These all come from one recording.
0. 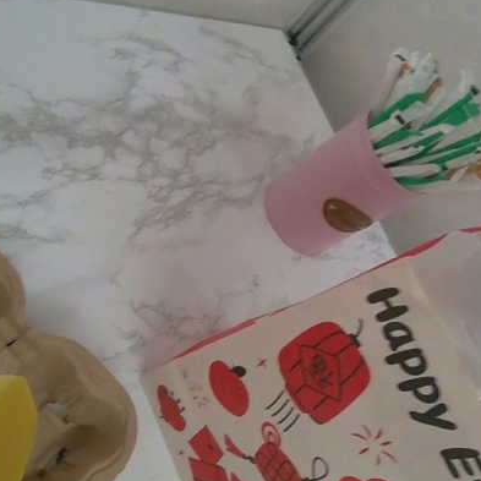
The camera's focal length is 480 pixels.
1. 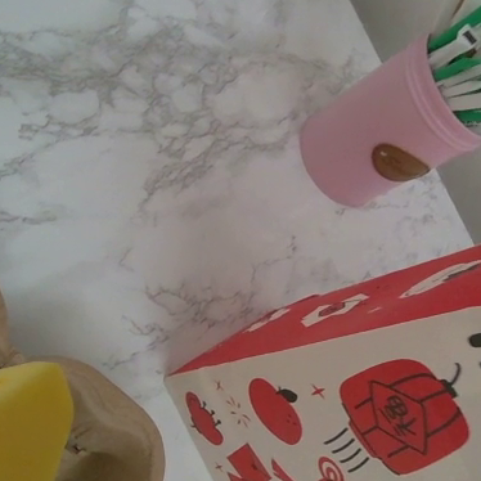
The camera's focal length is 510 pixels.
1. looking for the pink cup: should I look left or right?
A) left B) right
B) right
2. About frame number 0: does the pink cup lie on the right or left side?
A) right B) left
A) right
